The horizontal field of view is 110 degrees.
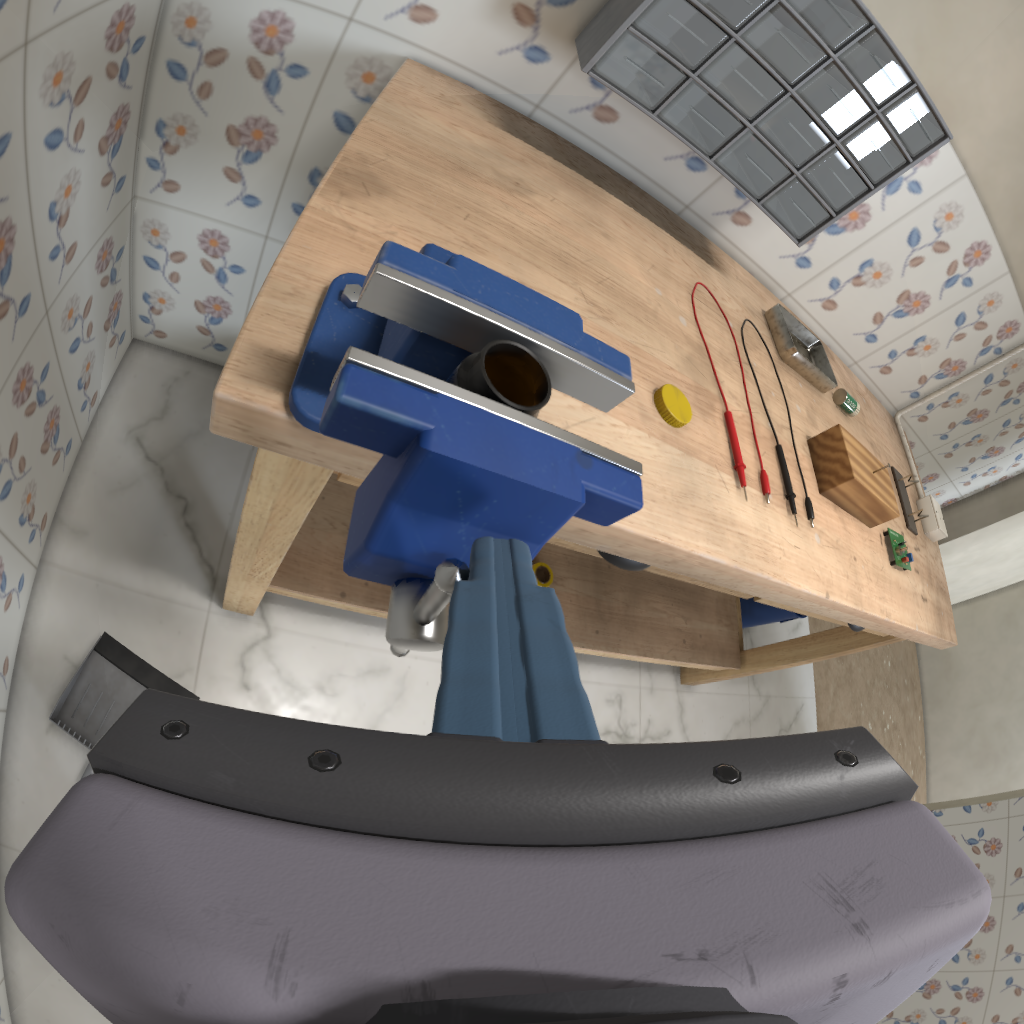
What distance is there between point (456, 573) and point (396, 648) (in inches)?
5.70

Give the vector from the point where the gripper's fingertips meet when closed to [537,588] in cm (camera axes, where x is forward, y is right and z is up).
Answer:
(-4.8, 1.3, -0.2)

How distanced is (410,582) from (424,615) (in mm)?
27

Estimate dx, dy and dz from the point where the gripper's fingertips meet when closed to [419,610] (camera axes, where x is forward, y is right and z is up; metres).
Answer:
(0.008, -0.033, -0.019)

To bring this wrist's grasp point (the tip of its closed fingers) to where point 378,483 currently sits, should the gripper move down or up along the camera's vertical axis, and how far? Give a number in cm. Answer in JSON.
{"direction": "up", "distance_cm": 3.4}

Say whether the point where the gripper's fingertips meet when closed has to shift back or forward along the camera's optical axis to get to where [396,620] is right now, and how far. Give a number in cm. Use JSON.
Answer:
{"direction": "forward", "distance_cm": 2.4}

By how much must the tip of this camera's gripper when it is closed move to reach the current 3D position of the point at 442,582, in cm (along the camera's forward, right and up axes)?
(-3.3, -1.8, -0.2)

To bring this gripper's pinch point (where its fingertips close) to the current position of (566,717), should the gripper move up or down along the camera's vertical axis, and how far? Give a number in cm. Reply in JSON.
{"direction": "down", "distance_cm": 1.9}

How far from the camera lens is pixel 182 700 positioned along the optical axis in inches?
2.75

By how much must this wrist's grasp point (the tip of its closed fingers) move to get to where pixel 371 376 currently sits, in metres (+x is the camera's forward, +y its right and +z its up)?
(-0.026, -0.045, 0.070)

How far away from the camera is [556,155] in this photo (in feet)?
2.006

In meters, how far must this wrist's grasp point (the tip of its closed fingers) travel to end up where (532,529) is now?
0.027

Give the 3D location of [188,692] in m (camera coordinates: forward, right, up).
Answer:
(0.887, -0.647, -0.361)

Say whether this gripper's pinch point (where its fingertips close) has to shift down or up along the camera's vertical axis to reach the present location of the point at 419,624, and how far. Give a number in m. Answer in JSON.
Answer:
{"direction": "down", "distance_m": 0.028}

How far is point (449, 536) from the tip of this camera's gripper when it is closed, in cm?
2.7

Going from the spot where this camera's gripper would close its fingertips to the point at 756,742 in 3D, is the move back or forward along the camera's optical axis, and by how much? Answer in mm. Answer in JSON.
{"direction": "back", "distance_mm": 131}

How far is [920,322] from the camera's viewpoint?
874 millimetres

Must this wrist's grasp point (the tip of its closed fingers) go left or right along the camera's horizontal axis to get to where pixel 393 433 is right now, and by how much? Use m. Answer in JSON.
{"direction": "left", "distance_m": 0.038}

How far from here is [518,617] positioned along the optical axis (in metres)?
0.140
